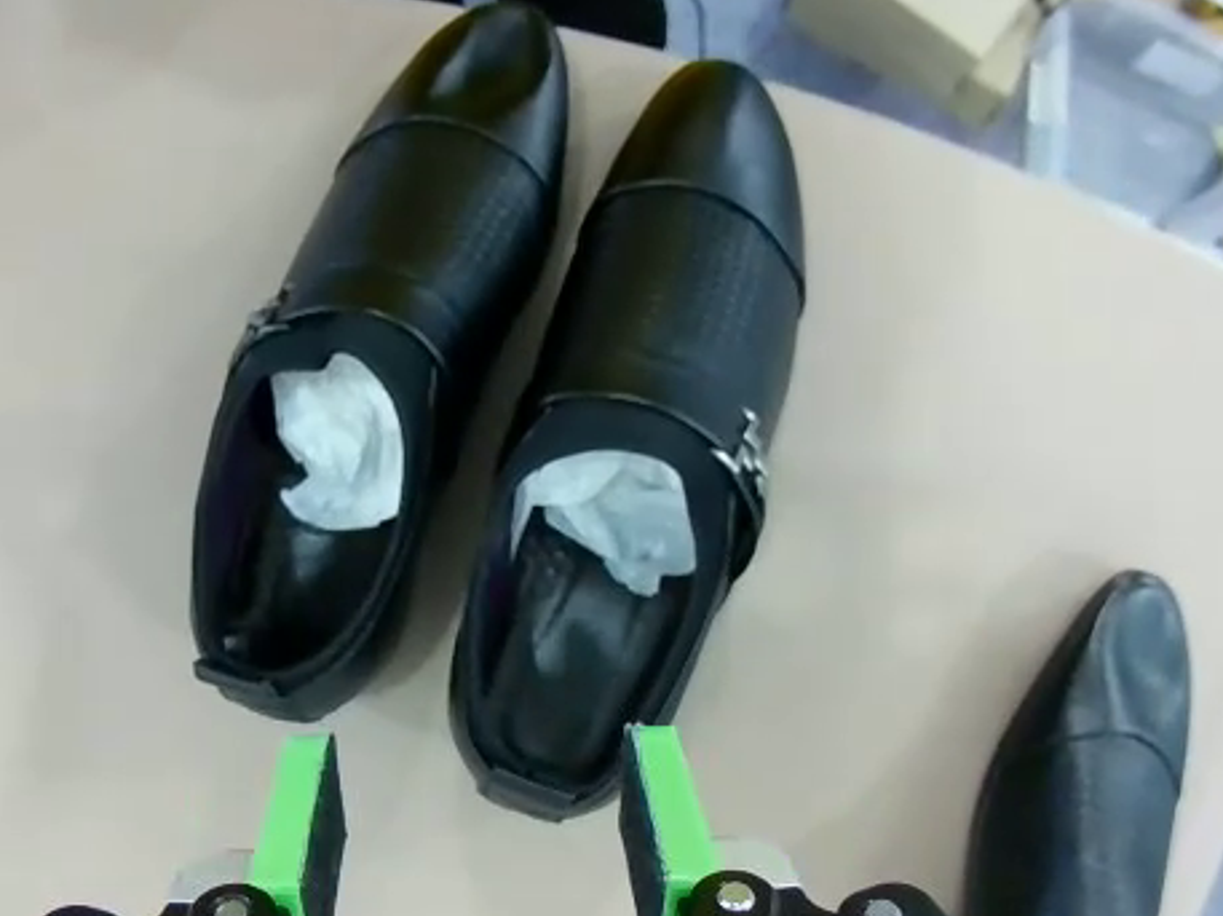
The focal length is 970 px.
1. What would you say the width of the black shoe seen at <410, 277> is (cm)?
7.1 cm.
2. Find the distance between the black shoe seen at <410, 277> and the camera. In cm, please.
29.3 cm.
